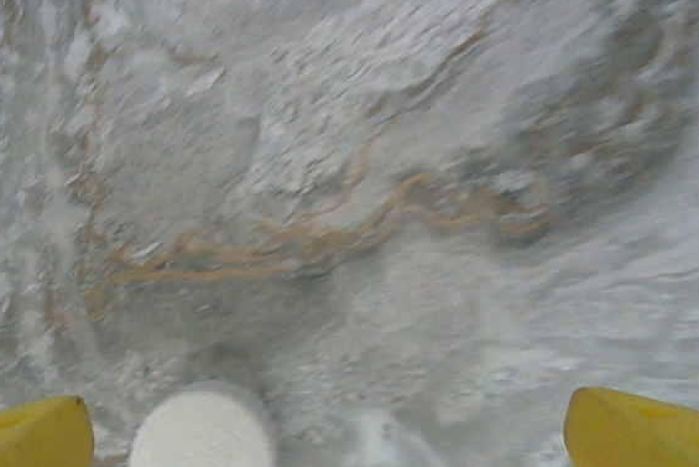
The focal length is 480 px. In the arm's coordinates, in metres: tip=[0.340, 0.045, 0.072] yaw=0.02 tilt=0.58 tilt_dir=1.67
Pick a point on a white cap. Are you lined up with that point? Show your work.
White cap: pixel (201, 460)
Going straight down, the gripper lands at: (337, 373)
Gap right in the picture ≈ -0.038 m
Gap up in the picture ≈ -0.021 m
Picture right, in the arm's axes = (cos(yaw), sin(yaw)) = (cos(0.02), sin(0.02)) = (1.000, 0.020)
Picture up, in the arm's axes = (-sin(yaw), cos(yaw)) = (-0.020, 1.000)
Move = gap right · picture right + gap up · picture up = -0.038 · (1.000, 0.020) + (-0.021) · (-0.020, 1.000) = (-0.038, -0.022) m
Target = tip + move = (0.340, 0.045) + (-0.038, -0.022) = (0.302, 0.023) m
Length of the move = √((-0.038)² + (-0.022)²) = 0.044 m
Lined up (within 0.02 m)? 0.044 ≥ 0.02, so no
